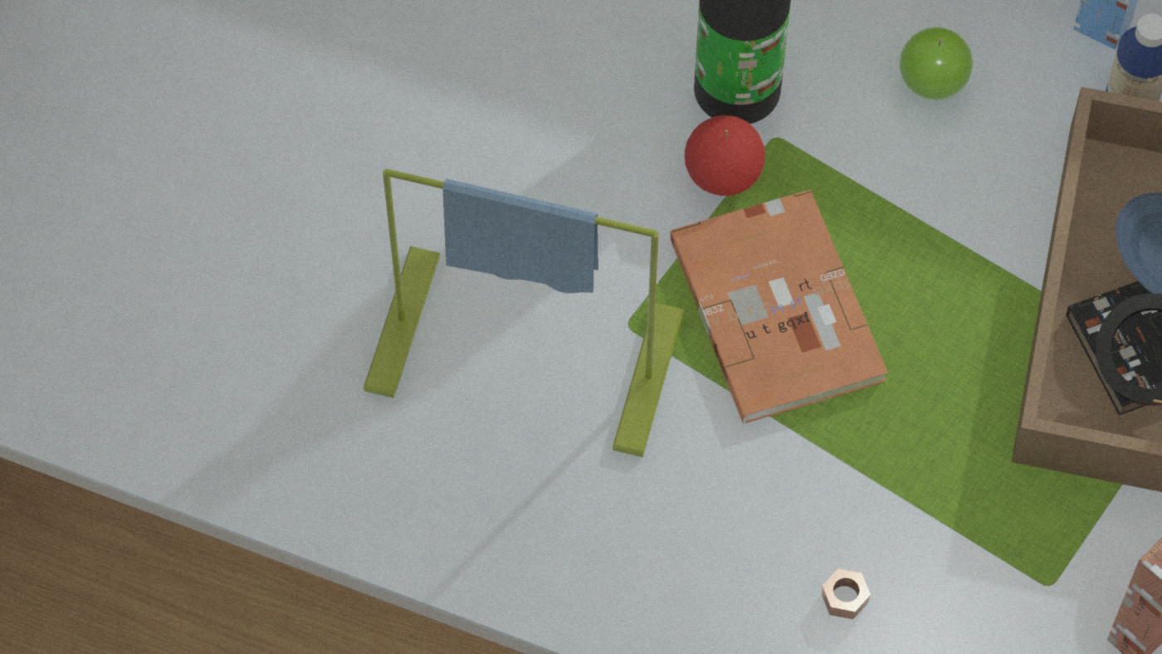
Operator: How long would a straight line from the bottle near x=1139, y=61 to the nut near x=850, y=582 be?
Robot: 0.60 m.
Operator: Can you tell how far the point at x=239, y=114 is from the camera?
Robot: 3.13 m.
Operator: how far between the point at x=239, y=114 and the book near x=778, y=306
Robot: 0.58 m.
Operator: How far from the camera would you say the nut near x=850, y=582 is?
Robot: 2.88 m.
Operator: depth of the bottle near x=1139, y=61
Robot: 3.04 m.
Operator: Tell me how far into the scene the book near x=778, y=306 sits, measured from the camera.
Robot: 3.01 m.
Operator: I'd like the distance from the camera to the point at x=623, y=207.
Robot: 3.08 m.
Operator: Give the depth of the point at x=1154, y=604 relative to the camera.
Robot: 2.74 m.
